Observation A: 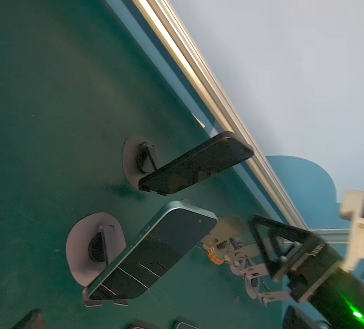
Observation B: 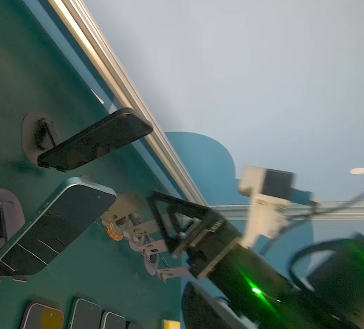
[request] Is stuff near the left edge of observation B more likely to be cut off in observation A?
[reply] no
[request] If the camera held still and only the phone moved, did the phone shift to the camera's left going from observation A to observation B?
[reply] yes
